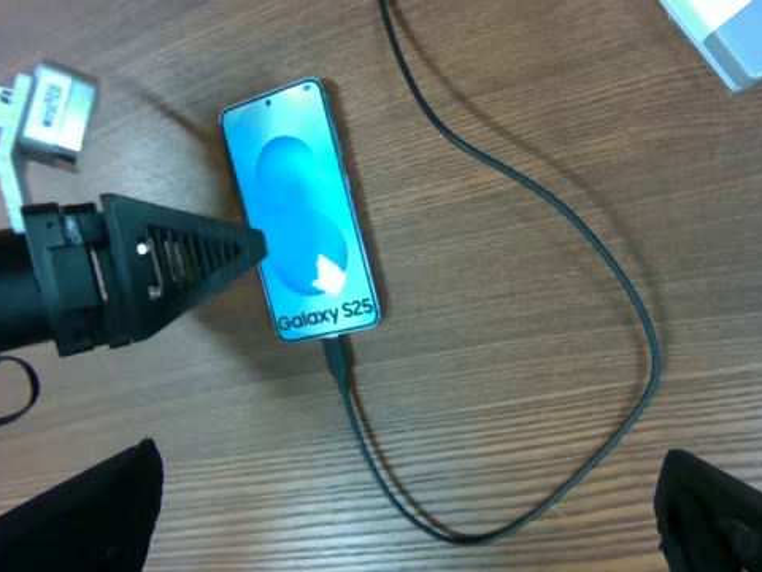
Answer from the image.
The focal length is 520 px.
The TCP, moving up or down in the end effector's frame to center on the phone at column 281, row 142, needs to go 2 cm up.
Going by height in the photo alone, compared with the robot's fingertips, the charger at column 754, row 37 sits higher.
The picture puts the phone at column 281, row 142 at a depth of 30 cm.
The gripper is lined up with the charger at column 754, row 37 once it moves 15 cm right and 8 cm up.
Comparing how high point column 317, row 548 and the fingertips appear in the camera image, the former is lower.
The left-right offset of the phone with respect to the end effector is 8 cm left.
